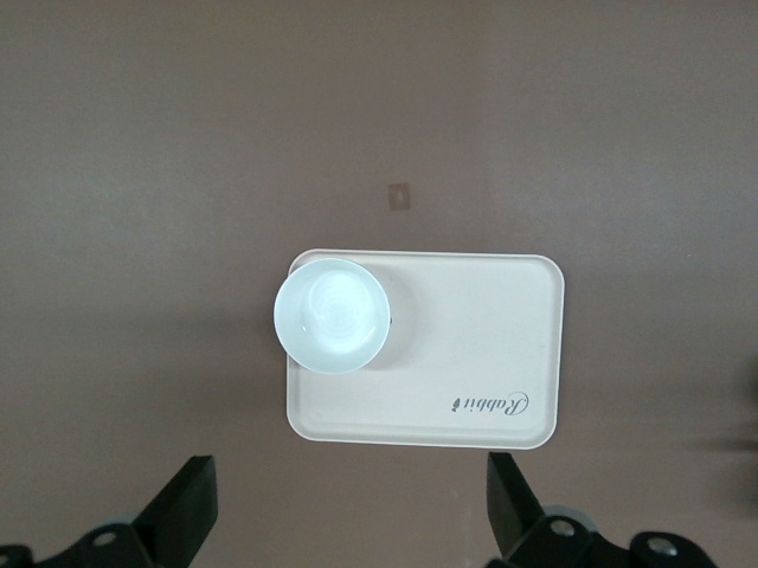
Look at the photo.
Exercise: find the lateral displacement from the fingertips to the beige tray seen at (474, 344). Roughly is fine.
Looks like 0.11m to the right.
How far forward until the jaws are level with the beige tray seen at (474, 344)? Roughly is fine.
0.35m from the fingertips.
